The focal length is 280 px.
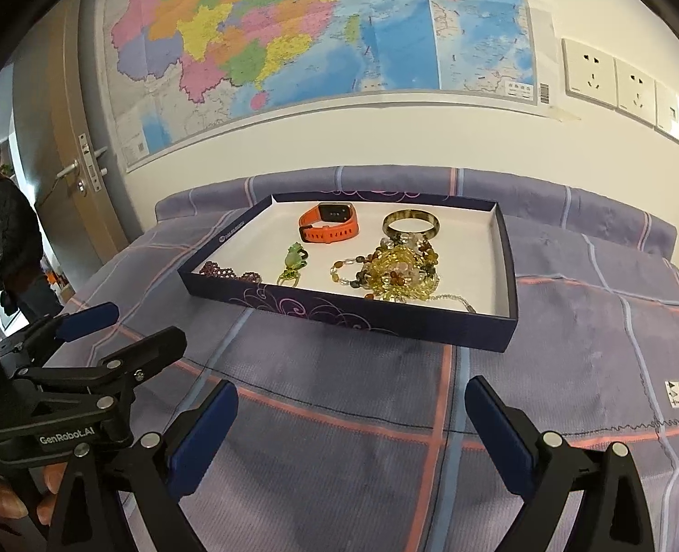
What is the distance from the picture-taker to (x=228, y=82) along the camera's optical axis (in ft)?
1.22

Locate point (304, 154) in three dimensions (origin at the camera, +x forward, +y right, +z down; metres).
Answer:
(0.418, -0.056, -0.195)

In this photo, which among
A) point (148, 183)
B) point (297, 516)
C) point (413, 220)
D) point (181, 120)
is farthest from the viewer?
point (148, 183)

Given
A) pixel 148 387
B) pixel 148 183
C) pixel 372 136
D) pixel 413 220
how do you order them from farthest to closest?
pixel 148 183 > pixel 372 136 > pixel 413 220 > pixel 148 387

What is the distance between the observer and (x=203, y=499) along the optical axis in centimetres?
10.5

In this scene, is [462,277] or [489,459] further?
[462,277]

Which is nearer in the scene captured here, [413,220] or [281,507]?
[281,507]

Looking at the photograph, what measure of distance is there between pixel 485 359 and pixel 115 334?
0.35m

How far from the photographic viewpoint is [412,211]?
31.3cm

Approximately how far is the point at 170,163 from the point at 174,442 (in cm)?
64.7

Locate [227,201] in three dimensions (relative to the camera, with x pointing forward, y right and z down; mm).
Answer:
(487, -211, -144)

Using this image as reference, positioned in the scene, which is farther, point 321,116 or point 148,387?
point 321,116

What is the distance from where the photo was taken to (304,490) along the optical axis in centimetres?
11.0

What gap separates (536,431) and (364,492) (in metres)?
0.09

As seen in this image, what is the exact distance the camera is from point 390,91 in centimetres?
31.8

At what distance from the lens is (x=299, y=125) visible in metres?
0.39

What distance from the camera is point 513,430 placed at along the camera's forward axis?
0.205 ft

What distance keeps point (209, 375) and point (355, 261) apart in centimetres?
16.2

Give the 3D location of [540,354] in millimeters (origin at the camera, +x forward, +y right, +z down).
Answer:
(147, 134, 49)

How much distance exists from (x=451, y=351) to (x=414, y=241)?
0.11 metres

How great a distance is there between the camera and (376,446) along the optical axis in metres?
0.12

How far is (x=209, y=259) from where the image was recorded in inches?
11.32

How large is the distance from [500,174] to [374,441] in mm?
360
